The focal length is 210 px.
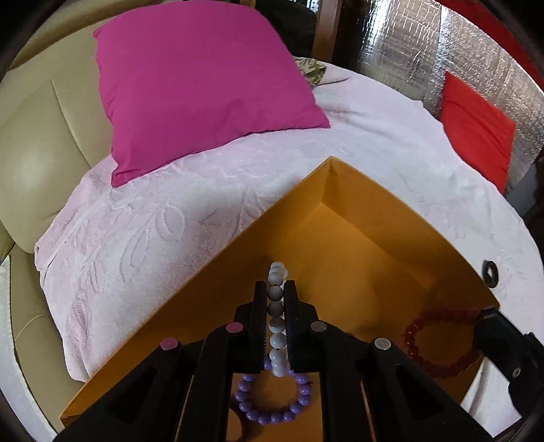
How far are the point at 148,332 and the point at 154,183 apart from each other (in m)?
0.206

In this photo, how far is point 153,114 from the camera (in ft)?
0.673

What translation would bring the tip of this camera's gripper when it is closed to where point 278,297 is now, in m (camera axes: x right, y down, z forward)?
(0.004, 0.002, -0.012)

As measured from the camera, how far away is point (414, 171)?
0.305 m

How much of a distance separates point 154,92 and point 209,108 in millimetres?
82

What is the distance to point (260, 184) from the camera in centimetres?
24.8

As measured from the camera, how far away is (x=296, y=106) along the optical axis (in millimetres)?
310

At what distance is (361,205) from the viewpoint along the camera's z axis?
0.539ft

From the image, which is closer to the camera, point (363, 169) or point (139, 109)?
point (139, 109)

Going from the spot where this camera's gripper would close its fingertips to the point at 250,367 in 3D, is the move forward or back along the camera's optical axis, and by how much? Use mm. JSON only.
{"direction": "back", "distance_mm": 66}

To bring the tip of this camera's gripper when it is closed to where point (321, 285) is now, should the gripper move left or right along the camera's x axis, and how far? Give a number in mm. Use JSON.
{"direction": "right", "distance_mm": 42}

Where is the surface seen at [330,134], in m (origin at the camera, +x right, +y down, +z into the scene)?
(0.109, -0.185, 0.347)

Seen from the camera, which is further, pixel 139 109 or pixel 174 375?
pixel 139 109

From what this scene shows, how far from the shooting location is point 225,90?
23.8 centimetres

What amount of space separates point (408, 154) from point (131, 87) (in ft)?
1.650

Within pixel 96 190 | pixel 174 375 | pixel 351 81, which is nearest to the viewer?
pixel 174 375

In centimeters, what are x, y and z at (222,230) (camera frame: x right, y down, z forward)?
(-5.0, -0.4, 20.9)

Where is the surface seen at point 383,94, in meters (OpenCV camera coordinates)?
(0.290, -0.362, 0.394)

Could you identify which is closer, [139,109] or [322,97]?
[139,109]

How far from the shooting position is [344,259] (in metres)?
0.180

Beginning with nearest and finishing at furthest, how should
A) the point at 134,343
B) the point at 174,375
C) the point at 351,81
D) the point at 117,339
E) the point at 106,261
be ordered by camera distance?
the point at 174,375 → the point at 134,343 → the point at 117,339 → the point at 106,261 → the point at 351,81

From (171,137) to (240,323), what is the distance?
0.844 feet

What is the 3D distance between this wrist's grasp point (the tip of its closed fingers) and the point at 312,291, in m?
0.049

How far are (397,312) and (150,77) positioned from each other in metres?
0.394

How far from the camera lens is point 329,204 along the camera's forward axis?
0.199 meters

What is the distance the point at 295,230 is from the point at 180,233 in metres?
0.119

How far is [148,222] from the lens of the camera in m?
0.210
